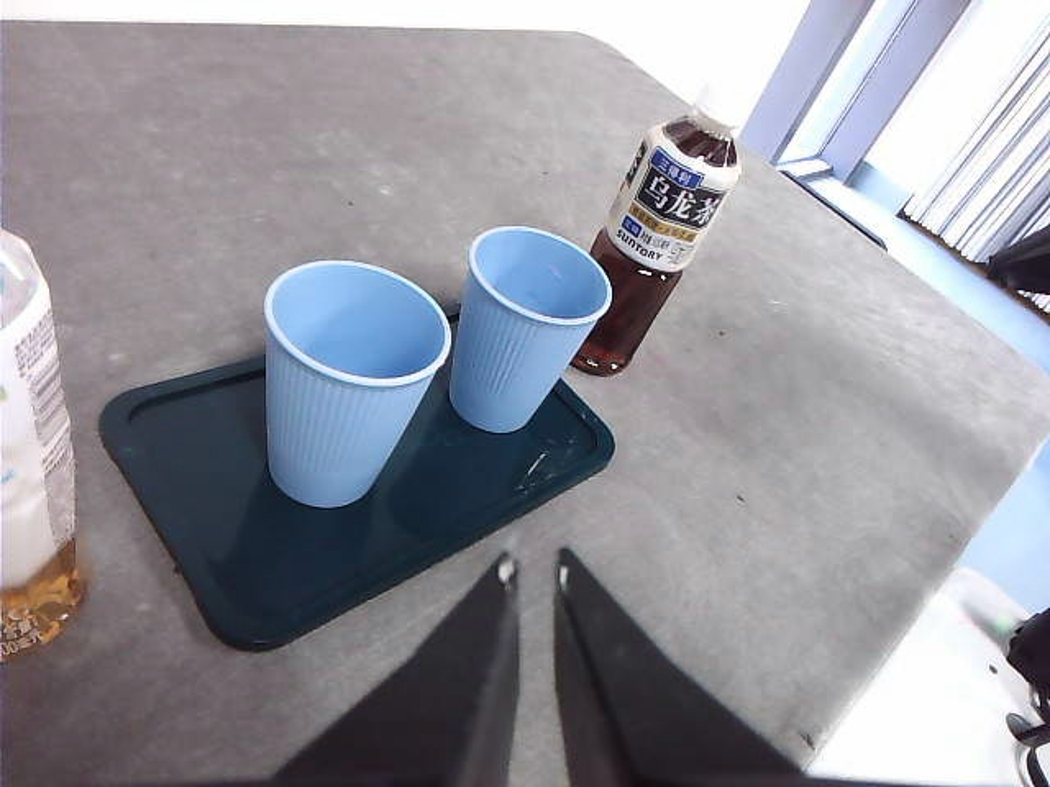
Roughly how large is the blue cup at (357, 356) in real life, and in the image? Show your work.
True size: about 12.2 cm
Edge pixels: (356, 262), (360, 496)
Apparent size = sqrt((360 - 356)^2 + (496 - 262)^2) = 234 px
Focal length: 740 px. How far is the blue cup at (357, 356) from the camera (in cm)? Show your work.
Depth = focal length * true size / apparent size = 740 * 12.2 / 234 = 38.6 cm
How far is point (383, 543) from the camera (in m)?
0.39
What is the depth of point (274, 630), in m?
0.34
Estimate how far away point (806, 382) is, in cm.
64.7
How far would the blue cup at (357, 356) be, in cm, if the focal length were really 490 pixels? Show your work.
Depth = focal length * true size / apparent size = 490 * 12.2 / 234 = 25.5 cm
